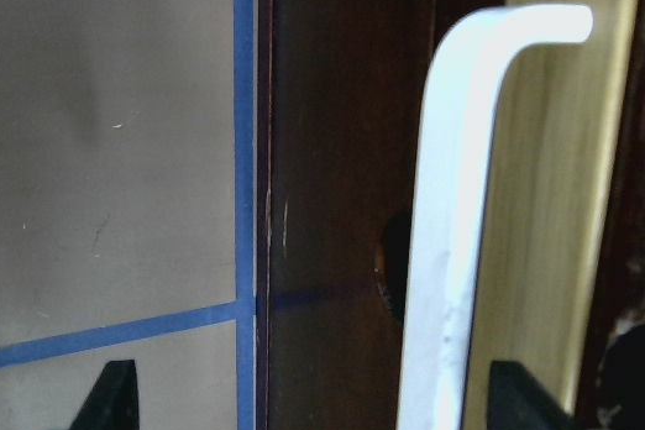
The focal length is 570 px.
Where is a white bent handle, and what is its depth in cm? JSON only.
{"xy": [473, 58], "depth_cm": 11.7}
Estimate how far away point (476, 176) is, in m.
0.123
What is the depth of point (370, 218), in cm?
21.7
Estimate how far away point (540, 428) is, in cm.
11.8
